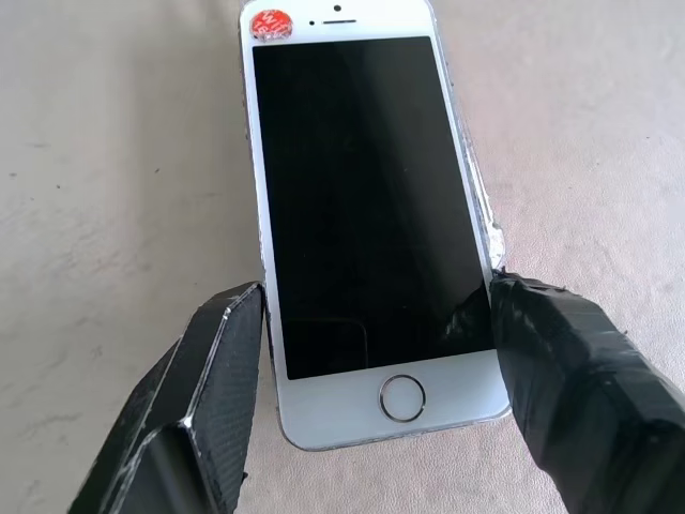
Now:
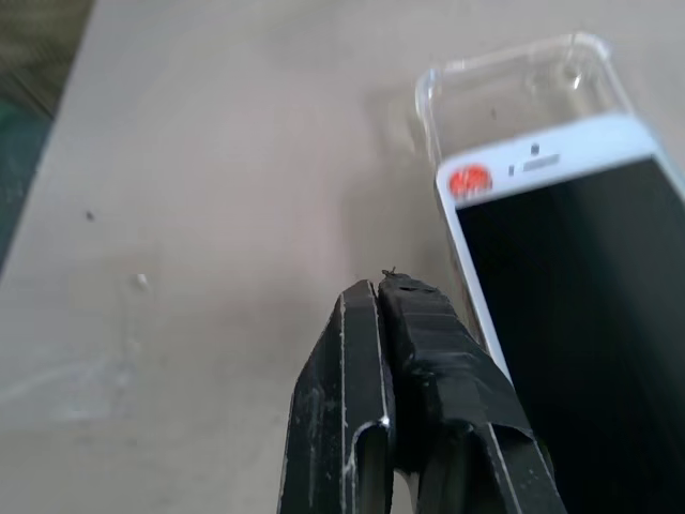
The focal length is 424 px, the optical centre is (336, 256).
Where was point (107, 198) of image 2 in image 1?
out of view
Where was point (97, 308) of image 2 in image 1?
out of view
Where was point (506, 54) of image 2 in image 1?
out of view
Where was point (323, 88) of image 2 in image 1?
out of view
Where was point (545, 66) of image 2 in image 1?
out of view
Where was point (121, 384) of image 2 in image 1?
out of view
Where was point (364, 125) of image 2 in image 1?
[155, 16]
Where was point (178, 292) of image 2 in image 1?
out of view
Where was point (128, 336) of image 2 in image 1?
out of view
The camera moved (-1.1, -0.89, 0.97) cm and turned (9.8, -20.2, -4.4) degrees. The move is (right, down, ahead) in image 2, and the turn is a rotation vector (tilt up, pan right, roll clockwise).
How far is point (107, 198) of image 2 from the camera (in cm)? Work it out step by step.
In image 1: out of view, so can't triangulate
Depth by eye ≈ 15.0 cm
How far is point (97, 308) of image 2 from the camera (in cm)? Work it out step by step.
In image 1: out of view, so can't triangulate
Depth by eye ≈ 13.2 cm
